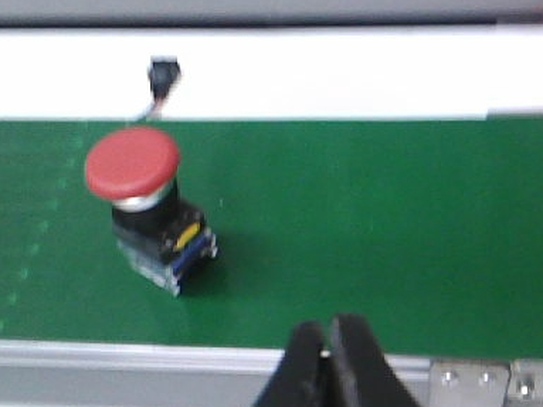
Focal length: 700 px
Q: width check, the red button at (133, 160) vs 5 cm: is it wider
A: no
